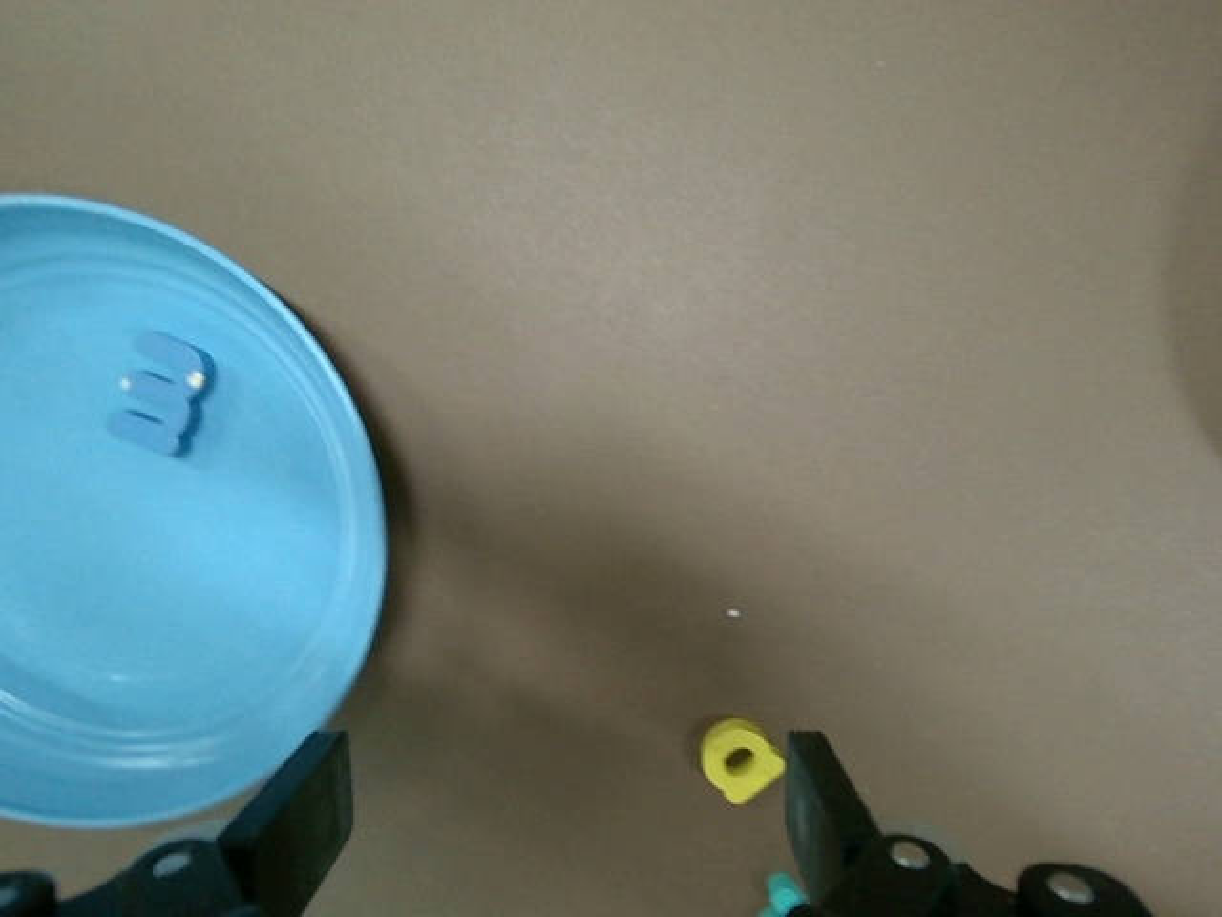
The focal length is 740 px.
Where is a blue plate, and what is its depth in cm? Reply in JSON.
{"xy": [193, 524], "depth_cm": 24.6}
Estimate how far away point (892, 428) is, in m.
0.247
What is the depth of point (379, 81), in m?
0.233
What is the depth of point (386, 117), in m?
0.234
